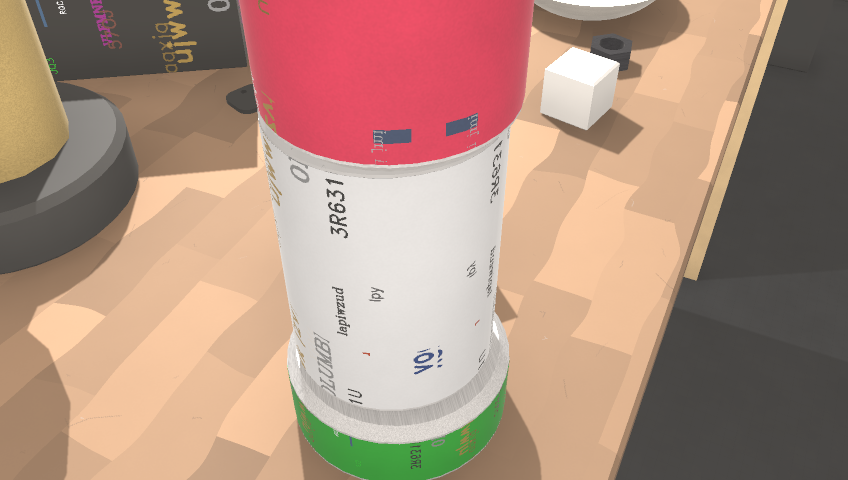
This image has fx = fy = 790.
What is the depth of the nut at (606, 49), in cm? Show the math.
Actual size ≈ 2.5 cm
Edge pixels: (591, 46), (630, 54)
Size in the image = √((630 − 591)² + (54 − 46)²) = 40 px
Distance = focal length × actual size / size in the image = 790 × 2.5 / 40 = 49.4 cm
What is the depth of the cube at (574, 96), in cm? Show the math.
Actual size ≈ 4.3 cm
Edge pixels: (566, 122), (590, 53)
Size in the image = √((590 − 566)² + (122 − 53)²) = 73 px
Distance = focal length × actual size / size in the image = 790 × 4.3 / 73 = 46.5 cm
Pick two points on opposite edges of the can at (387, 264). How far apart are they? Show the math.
Actual size ≈ 6.9 cm
Edge pixels: (281, 259), (497, 271)
Size in the image = √((497 − 281)² + (271 − 259)²) = 216 px
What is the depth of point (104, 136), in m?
0.402
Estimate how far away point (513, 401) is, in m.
0.323
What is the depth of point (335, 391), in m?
0.274
